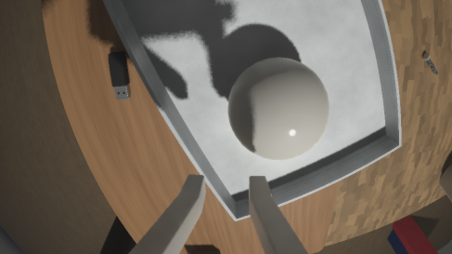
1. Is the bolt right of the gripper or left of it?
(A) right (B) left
A
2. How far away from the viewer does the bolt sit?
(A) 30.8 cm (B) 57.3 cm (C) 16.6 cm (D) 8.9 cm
C
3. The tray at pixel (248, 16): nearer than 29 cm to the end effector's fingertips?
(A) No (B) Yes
B
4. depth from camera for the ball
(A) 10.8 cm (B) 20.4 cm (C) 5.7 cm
A
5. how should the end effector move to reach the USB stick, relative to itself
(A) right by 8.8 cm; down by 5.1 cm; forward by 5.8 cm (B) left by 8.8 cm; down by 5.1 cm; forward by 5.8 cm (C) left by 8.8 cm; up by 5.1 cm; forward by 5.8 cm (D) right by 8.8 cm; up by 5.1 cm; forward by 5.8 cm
C
